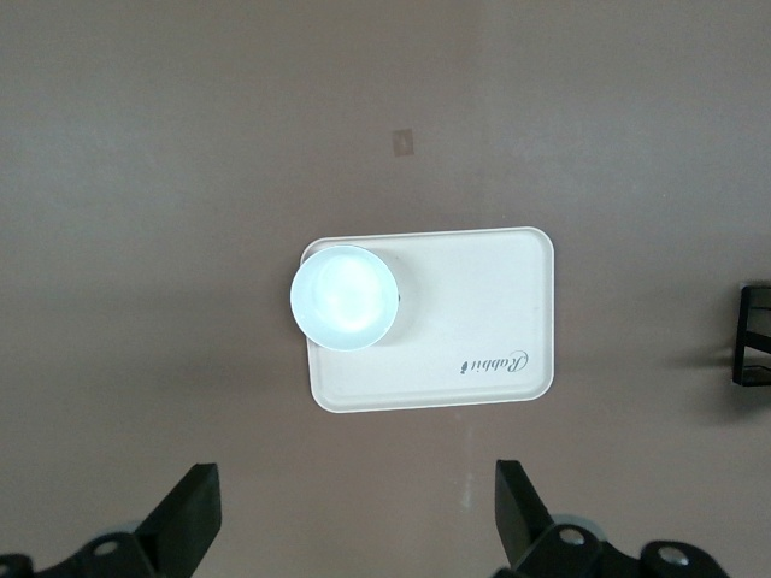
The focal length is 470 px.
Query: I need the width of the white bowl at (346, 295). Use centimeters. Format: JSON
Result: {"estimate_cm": 12.0}
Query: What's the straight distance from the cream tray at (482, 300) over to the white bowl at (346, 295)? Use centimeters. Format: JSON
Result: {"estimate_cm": 16.7}
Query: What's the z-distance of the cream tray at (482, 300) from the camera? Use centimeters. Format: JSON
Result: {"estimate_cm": 57.7}
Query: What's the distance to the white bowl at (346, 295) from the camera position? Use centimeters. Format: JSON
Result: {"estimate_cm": 55.1}
